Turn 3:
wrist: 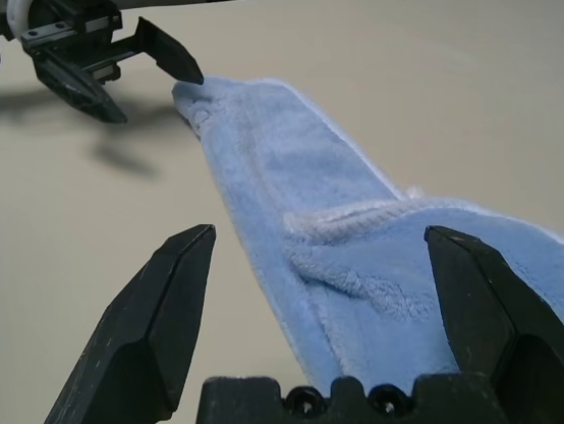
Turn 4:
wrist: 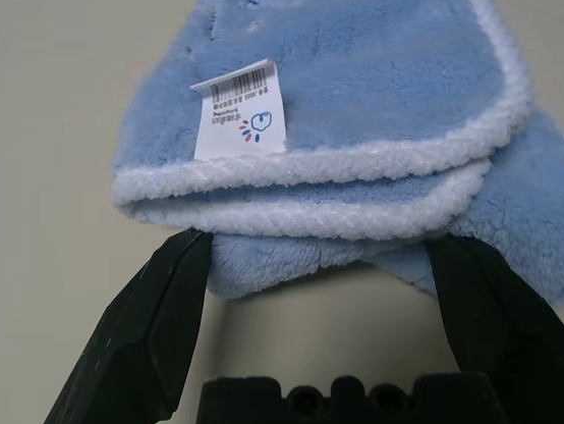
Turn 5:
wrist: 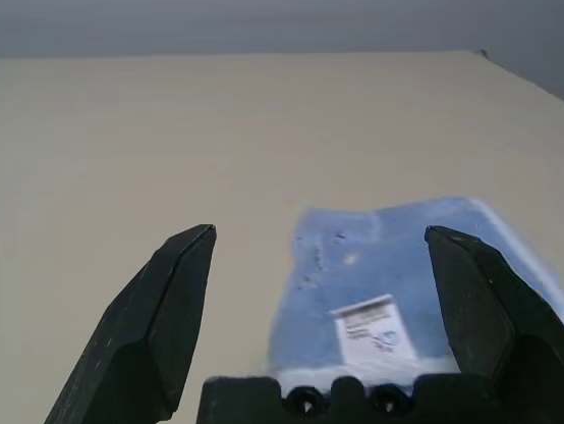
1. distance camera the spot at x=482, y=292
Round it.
~3 in
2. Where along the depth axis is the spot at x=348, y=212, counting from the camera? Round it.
~12 in
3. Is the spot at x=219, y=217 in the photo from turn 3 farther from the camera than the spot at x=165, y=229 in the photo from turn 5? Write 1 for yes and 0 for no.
0
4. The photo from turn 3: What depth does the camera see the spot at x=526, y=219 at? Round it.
~11 in
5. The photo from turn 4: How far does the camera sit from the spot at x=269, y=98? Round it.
~5 in
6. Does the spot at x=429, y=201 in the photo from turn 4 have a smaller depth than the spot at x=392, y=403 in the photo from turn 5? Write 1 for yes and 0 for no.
0
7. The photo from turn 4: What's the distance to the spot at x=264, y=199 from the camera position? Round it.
~4 in
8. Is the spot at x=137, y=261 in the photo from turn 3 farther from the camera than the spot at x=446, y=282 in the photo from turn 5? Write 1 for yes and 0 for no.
1
